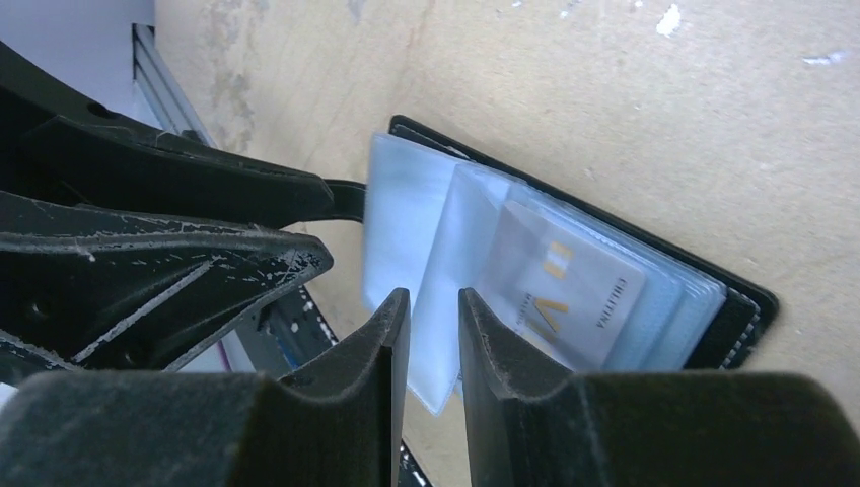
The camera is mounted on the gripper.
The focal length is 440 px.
Robot, is the card holder located at [744, 317] under 20 centimetres from your finger tips? -> yes
